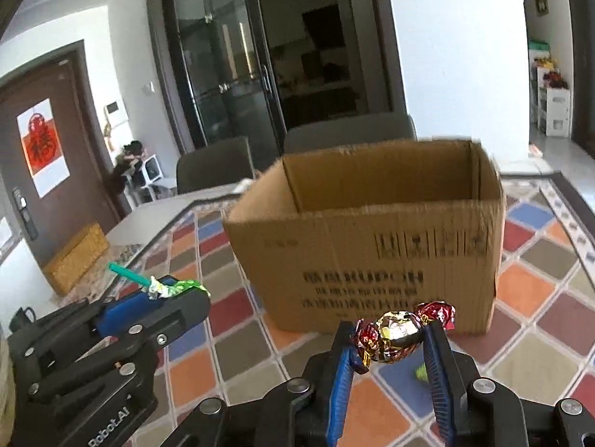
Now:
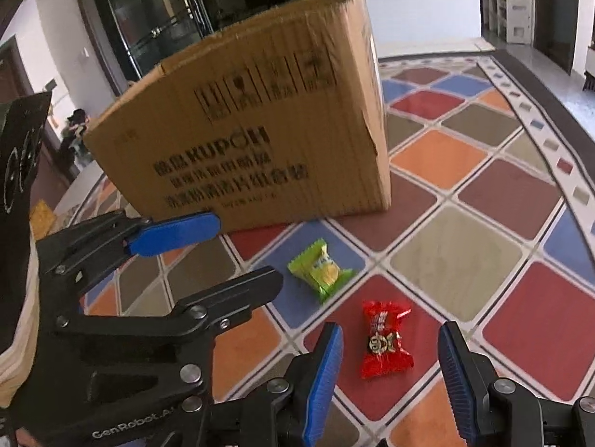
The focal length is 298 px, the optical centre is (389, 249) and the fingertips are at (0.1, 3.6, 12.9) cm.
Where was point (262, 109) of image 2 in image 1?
[427, 260]
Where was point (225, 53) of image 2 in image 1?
[412, 217]
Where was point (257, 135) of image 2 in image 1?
[415, 276]
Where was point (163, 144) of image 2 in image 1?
[324, 260]
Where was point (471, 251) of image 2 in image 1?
[545, 366]
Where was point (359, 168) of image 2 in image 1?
[479, 307]
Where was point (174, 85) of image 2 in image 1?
[356, 224]
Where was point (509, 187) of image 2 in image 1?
[571, 316]
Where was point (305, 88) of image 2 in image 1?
[464, 253]
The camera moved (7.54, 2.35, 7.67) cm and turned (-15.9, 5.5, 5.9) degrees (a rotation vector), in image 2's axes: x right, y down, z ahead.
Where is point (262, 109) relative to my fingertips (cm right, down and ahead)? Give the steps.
Match in image 1: (427, 260)
Lens distortion: too large to triangulate
Depth by eye ≈ 14.2 cm
Right of the camera ≈ -7.1 cm
Down from the camera ≈ -7.8 cm
From the fingertips = (right, down, depth) − fingertips = (-7.1, -7.8, 14.2) − (0.1, 3.6, 12.9) = (-7.2, -11.4, 1.3) cm
Is that point where the fingertips would close? no
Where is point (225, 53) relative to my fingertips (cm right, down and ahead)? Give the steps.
Match in image 1: (412, 217)
Lens distortion: too large to triangulate
Depth by eye ≈ 11.0 cm
Right of the camera ≈ -8.4 cm
Down from the camera ≈ -10.0 cm
From the fingertips = (right, down, depth) − fingertips = (-8.4, -10.0, 11.0) − (0.1, 3.6, 12.9) = (-8.5, -13.6, -1.9) cm
Is that point where the fingertips would close? no
